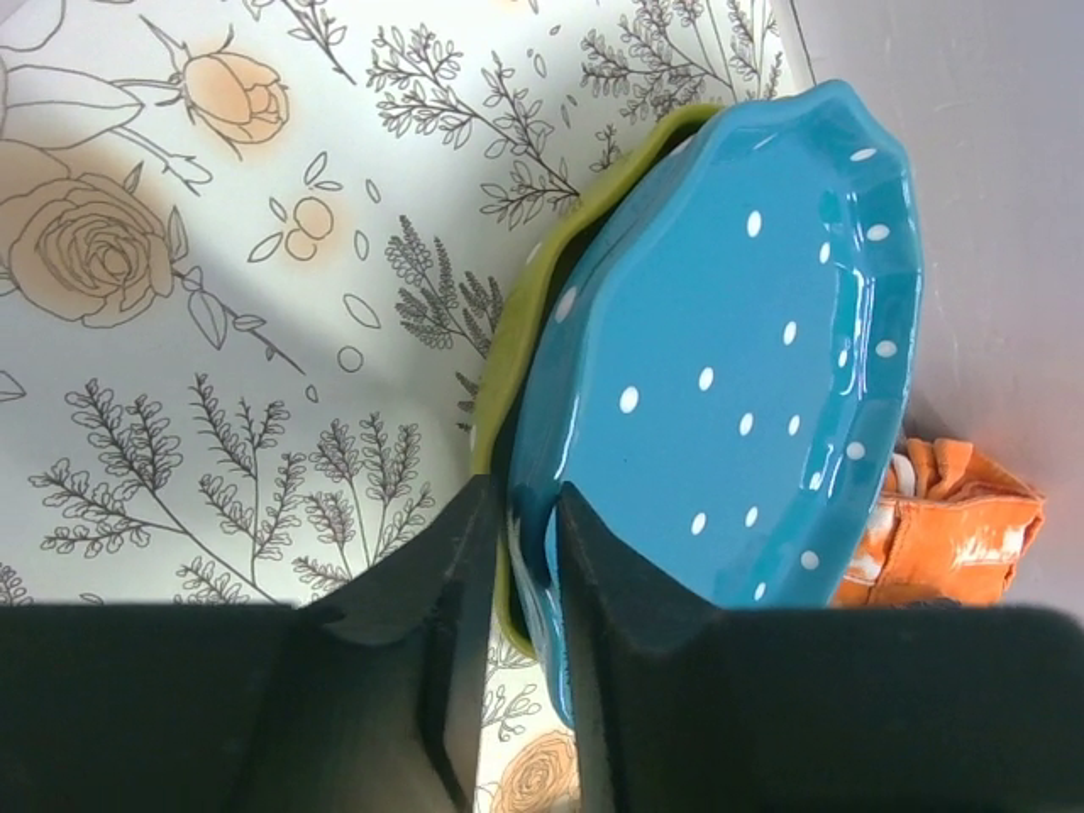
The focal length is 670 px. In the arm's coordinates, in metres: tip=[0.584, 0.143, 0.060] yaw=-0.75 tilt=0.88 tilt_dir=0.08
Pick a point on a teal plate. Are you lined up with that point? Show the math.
Teal plate: pixel (720, 376)
Going straight down, the gripper lands at: (436, 451)
Gap right in the image ≈ 0.076 m
Gap up in the image ≈ 0.016 m
Image right, in the arm's axes = (cos(yaw), sin(yaw)) = (cos(-0.75), sin(-0.75)) = (0.732, -0.682)
Image up, in the arm's axes = (-sin(yaw), cos(yaw)) = (0.682, 0.732)
Move = gap right · image right + gap up · image up = 0.076 · (0.732, -0.682) + 0.016 · (0.682, 0.732) = (0.067, -0.040) m
Target = tip + move = (0.584, 0.143) + (0.067, -0.040) = (0.651, 0.103) m
Distance to move = √(0.067² + (-0.040)²) = 0.078 m
Lined up (within 0.02 m)? 0.078 ≥ 0.02, so no
